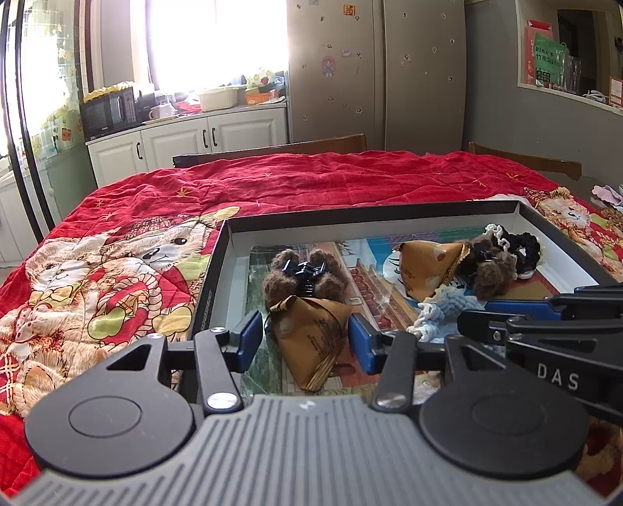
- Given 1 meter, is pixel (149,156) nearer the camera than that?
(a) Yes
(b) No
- (b)
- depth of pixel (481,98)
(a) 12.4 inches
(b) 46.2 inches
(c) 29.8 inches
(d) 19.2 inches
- (b)
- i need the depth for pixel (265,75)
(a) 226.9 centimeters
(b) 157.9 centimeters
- (b)
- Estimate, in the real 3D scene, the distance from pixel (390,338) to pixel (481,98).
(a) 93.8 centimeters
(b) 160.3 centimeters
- (b)
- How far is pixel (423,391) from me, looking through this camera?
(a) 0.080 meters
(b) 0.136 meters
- (b)
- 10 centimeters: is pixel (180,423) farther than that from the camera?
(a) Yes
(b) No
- (b)
